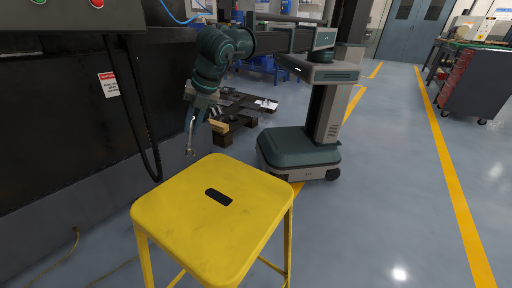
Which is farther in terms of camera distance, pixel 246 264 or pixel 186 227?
pixel 186 227

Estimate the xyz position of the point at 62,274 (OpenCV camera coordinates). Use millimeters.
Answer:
(-847, 571, 870)

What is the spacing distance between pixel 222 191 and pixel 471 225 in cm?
161.4

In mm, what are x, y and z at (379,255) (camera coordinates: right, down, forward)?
(630, 568, 1014)

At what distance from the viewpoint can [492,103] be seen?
93.73 inches

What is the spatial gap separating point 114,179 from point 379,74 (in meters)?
5.923

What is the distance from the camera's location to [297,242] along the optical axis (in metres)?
1.052

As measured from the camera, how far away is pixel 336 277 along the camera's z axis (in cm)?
91.5

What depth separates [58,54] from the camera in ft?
2.495

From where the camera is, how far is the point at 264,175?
50.7 centimetres

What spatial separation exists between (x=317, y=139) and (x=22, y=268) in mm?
1645

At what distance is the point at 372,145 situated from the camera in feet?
6.449

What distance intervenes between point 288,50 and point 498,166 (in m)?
2.373

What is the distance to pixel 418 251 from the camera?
3.420 feet

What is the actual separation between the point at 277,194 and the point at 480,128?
3.393 meters

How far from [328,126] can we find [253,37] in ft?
3.235

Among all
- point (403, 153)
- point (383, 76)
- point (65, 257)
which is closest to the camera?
point (65, 257)

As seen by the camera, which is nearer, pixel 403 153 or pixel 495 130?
pixel 403 153

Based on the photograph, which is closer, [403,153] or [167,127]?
[167,127]

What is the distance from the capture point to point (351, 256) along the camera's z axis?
1.002 m

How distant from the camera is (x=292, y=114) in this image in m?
2.540

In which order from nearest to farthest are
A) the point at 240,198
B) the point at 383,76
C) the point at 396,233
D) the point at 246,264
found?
the point at 246,264, the point at 240,198, the point at 396,233, the point at 383,76

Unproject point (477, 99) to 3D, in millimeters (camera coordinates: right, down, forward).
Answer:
(2713, -545, 2435)
